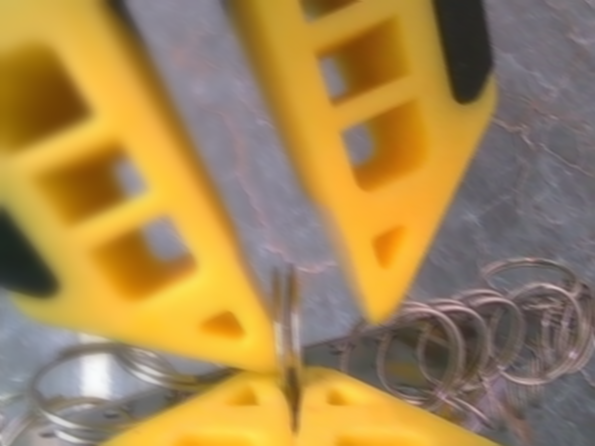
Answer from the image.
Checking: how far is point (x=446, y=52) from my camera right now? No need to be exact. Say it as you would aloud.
seven centimetres
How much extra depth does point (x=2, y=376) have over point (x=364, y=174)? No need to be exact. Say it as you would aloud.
sixteen centimetres
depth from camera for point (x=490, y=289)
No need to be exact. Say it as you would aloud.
twenty-four centimetres
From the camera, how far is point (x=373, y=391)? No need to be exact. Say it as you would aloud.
eight centimetres
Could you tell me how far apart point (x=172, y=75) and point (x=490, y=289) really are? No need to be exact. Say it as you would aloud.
nineteen centimetres
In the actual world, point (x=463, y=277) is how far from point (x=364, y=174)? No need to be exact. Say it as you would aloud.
seventeen centimetres
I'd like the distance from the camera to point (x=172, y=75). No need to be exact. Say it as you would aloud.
thirty-one centimetres
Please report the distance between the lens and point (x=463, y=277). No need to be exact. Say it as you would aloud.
twenty-four centimetres
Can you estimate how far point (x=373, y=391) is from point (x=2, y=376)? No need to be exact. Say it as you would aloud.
twenty-one centimetres
